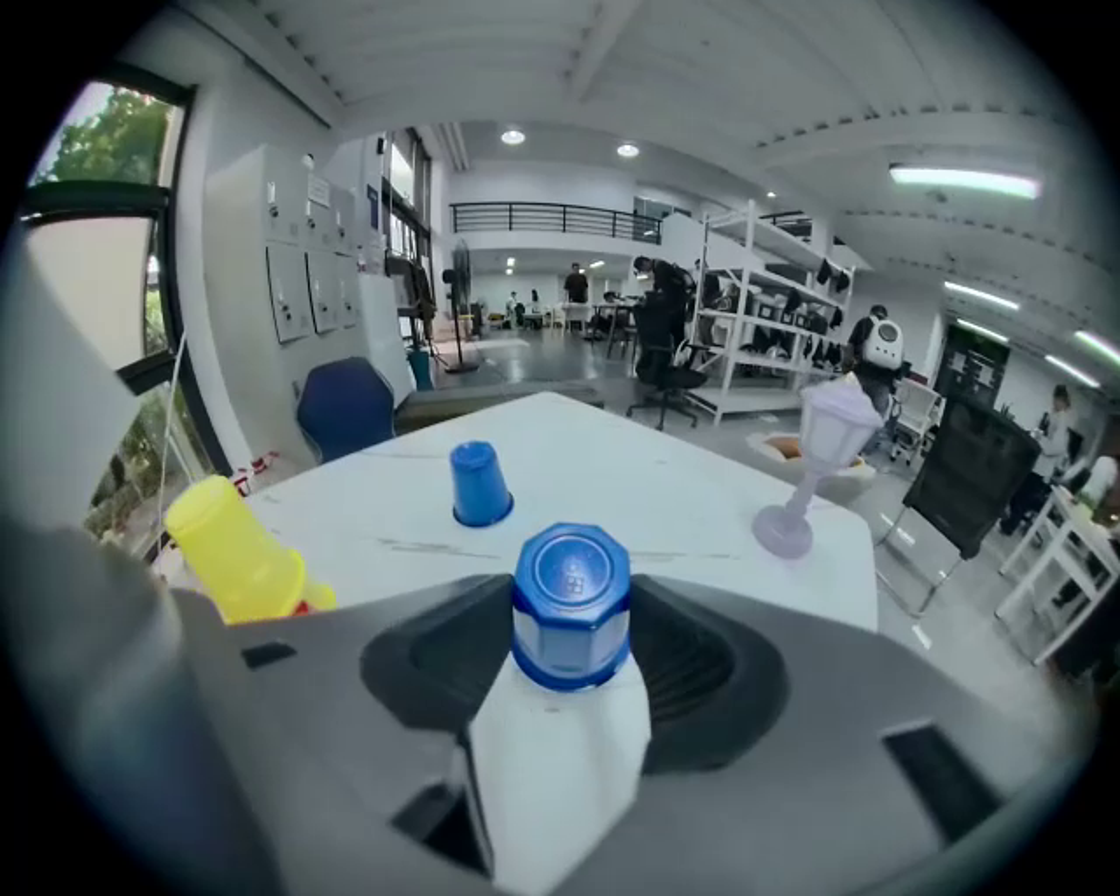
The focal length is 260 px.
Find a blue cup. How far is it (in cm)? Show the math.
Location: (483, 503)
Endpoints: (478, 441), (484, 525)
Size in pixels = √((484 - 478)² + (525 - 441)²) = 84 px
Real size ≈ 9.2 cm
Distance = focal length × real size / size in pixels = 260 × 9.2 / 84 = 28.5 cm
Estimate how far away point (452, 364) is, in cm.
313.1
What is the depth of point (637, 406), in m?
2.54
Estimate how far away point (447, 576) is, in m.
0.22
